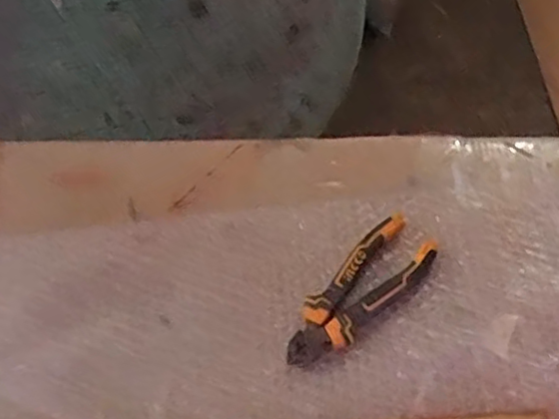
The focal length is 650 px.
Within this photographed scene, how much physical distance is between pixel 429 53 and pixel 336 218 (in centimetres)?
129.8

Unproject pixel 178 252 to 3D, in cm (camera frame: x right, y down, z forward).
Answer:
(-8.3, 3.6, 55.5)

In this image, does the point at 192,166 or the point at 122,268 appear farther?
the point at 192,166

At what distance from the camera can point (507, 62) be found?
168.8cm

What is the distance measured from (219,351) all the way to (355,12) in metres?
0.908

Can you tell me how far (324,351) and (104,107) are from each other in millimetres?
881

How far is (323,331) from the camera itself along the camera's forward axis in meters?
0.505

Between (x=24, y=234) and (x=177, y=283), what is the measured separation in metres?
0.136

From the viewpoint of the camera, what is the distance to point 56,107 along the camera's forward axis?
122.9cm

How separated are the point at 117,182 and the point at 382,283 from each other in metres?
0.252

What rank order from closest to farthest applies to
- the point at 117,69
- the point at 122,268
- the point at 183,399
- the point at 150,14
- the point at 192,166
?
the point at 183,399
the point at 122,268
the point at 192,166
the point at 150,14
the point at 117,69

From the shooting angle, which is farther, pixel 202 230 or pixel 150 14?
pixel 150 14

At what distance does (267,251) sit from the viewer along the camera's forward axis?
0.554 meters

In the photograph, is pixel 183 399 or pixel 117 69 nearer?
pixel 183 399

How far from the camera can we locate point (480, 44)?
5.684ft

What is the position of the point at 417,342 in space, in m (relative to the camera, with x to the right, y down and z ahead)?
(0.110, 0.105, 0.515)

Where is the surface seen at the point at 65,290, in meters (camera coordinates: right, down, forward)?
(-0.170, 0.065, 0.547)

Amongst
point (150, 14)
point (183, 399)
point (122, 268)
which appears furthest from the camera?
point (150, 14)

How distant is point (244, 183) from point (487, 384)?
0.270 m

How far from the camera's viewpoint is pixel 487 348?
1.663 ft

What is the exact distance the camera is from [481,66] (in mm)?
1684

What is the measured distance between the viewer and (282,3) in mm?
1171

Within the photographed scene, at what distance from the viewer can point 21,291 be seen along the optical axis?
54.8 cm
